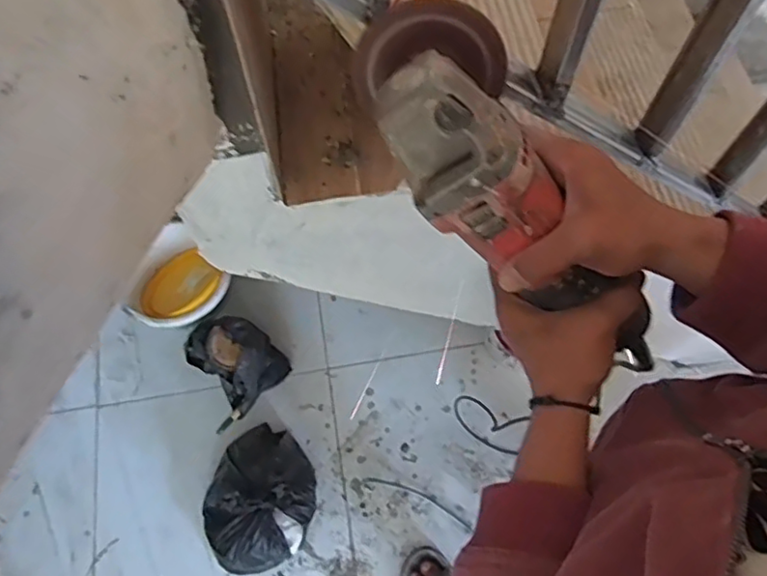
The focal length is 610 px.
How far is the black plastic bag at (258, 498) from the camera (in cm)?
118.6
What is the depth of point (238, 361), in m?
1.208
